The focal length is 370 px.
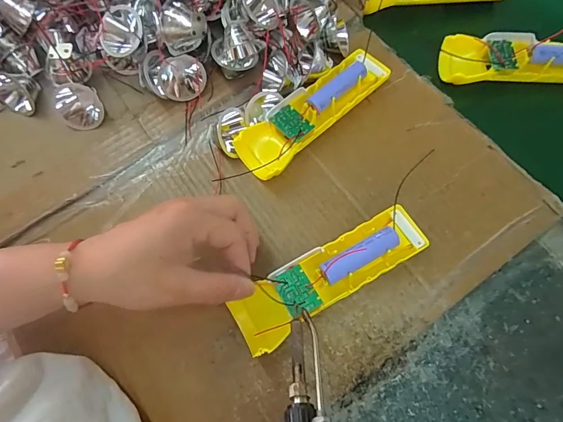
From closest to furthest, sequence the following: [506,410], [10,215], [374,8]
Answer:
[506,410] < [10,215] < [374,8]

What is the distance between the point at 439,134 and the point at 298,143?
0.421 feet

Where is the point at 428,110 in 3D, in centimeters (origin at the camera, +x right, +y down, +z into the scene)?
(13.4, -9.2, 33.9)

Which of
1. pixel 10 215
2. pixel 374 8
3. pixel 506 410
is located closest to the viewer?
pixel 506 410

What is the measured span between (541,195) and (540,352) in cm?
12.3

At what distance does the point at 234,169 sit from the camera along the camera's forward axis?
340 millimetres

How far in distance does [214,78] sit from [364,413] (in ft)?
1.050

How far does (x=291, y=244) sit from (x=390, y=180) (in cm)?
10.3

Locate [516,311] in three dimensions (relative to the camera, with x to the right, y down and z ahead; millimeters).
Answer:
(180, 77, 284)

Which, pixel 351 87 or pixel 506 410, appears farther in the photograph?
pixel 351 87

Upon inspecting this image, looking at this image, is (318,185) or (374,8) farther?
(374,8)

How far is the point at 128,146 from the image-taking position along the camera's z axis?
0.342m

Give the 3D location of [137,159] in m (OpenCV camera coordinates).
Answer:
(-0.134, -0.048, 0.340)

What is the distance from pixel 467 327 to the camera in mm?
284

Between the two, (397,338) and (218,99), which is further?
(218,99)

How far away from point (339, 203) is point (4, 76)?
319mm

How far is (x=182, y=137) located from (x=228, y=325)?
0.178m

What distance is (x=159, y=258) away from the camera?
0.222 meters

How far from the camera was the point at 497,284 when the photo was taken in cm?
29.1

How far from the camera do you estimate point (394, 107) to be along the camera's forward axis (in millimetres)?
344

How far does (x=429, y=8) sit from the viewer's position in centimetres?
38.8

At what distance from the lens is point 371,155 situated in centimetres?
33.3

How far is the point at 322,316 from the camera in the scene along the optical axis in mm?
292
